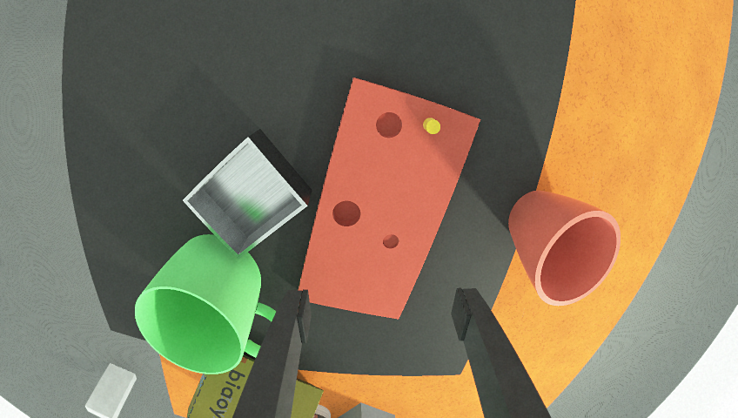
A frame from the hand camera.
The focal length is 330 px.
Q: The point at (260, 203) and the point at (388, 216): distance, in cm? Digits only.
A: 9.6
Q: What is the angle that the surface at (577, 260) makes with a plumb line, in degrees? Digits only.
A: 10
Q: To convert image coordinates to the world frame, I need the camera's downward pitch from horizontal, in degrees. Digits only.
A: 66
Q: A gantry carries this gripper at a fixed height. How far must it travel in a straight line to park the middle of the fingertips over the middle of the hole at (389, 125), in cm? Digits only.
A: 6.7
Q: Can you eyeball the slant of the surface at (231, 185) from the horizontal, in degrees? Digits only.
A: 0
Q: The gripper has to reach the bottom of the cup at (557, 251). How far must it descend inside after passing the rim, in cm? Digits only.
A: 7.0
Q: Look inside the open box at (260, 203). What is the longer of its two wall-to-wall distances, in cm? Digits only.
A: 6.3
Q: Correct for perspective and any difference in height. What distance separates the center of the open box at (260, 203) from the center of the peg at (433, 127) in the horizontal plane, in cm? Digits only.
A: 13.5
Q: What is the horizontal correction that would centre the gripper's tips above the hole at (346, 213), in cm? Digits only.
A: 1.7
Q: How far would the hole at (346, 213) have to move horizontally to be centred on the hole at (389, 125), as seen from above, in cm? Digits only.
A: 6.9
